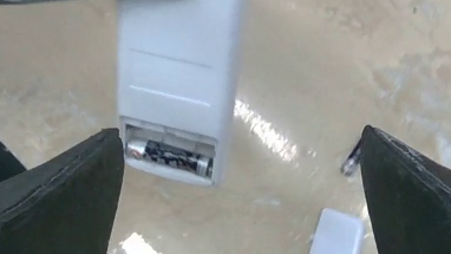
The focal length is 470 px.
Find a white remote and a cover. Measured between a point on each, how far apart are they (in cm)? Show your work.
White remote: at (182, 28), depth ≈ 18.7 cm
Cover: at (338, 245), depth ≈ 35.3 cm
Difference in the image plane ≈ 17.4 cm
Depth difference = 35.3 - 18.7 = 16.6 cm
Straight-line distance = √(difference in the image plane² + depth difference²) = √(17.4² + 16.6²) = 24.0 cm
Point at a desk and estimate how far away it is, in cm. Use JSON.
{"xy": [424, 28], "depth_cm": 41.5}
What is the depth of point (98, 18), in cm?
48.5
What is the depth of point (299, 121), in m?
0.40
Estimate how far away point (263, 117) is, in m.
0.41
